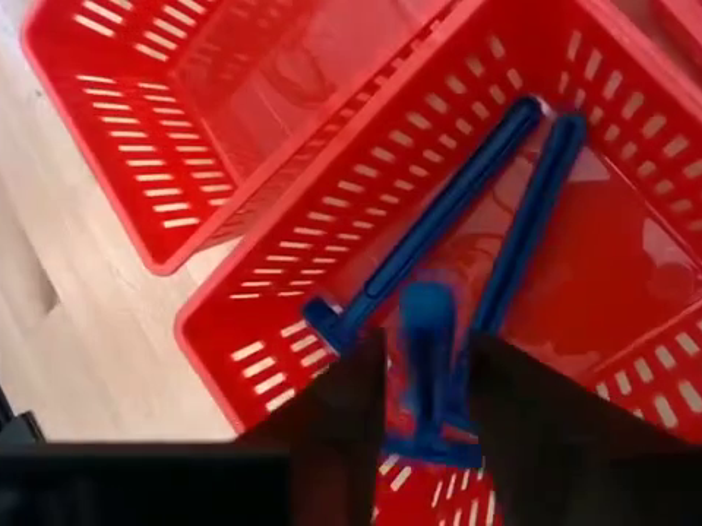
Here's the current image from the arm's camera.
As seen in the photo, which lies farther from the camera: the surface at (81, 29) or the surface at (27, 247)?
surface at (27, 247)
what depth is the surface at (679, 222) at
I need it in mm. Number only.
132
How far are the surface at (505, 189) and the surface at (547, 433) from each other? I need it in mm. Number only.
111
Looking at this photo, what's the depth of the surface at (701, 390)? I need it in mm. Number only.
111
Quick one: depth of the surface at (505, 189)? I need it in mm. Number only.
159
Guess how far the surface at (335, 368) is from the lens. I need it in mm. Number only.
83
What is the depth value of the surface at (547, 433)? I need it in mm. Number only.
63
